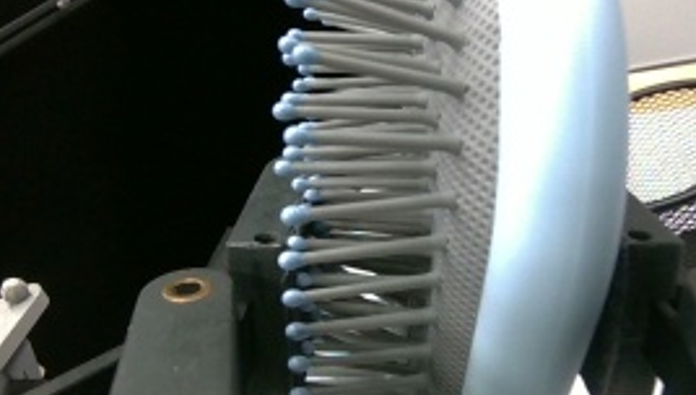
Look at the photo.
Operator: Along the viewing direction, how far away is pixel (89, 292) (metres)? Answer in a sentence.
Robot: That's 1.27 meters.
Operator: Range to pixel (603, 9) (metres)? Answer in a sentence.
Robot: That's 0.06 meters.
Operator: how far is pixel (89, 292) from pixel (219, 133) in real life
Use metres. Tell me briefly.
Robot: Just about 0.46 meters.
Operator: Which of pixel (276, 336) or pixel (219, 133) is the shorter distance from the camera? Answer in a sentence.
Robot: Pixel (276, 336) sits closer.
